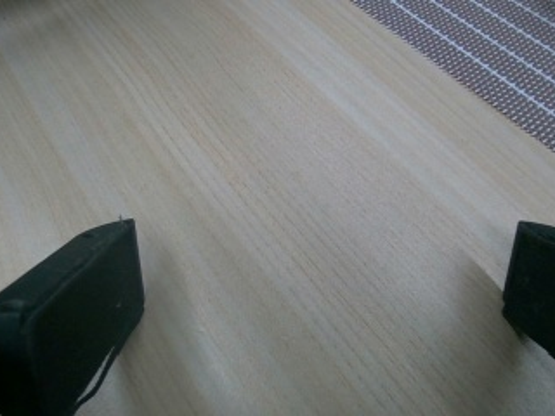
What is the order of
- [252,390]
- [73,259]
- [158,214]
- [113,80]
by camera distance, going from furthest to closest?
[113,80] → [158,214] → [252,390] → [73,259]

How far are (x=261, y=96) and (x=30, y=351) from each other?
0.323 feet

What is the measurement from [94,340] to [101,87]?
9.6 centimetres

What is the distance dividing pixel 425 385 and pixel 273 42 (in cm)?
12.0

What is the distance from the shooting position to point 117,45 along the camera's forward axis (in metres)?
0.140

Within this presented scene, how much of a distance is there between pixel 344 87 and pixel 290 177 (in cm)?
4.0

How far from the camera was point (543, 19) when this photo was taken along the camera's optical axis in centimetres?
13.9

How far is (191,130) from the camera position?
12.2 centimetres

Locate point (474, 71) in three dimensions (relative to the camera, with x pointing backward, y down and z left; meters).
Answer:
(-0.129, -0.048, -0.069)

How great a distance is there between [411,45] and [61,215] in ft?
0.425

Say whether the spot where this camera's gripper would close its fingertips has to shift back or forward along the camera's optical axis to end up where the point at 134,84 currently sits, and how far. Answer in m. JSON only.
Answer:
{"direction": "forward", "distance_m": 0.019}

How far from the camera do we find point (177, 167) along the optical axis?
11.6 cm

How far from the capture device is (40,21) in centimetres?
14.7

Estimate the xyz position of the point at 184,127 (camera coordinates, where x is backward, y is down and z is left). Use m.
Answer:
(-0.122, -0.026, 0.030)

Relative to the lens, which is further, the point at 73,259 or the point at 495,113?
the point at 495,113

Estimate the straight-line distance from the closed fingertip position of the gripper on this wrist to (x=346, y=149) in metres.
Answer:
0.027

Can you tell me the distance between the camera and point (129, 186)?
0.372 ft

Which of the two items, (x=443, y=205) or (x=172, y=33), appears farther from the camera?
(x=172, y=33)

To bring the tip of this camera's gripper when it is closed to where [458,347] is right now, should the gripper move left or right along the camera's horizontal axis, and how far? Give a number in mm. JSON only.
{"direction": "right", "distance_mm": 32}

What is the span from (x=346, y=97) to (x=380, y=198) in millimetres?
39

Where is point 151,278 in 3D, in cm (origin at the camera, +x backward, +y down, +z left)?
(-10.1, 1.9, 3.3)

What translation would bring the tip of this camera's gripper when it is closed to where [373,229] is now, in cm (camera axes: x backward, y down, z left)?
(0.7, 0.0, -1.5)

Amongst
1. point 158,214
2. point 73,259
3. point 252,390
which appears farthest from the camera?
point 158,214

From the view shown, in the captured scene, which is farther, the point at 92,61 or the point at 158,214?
the point at 92,61

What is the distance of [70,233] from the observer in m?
0.107

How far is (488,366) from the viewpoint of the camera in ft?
0.290

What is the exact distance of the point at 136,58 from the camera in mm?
137
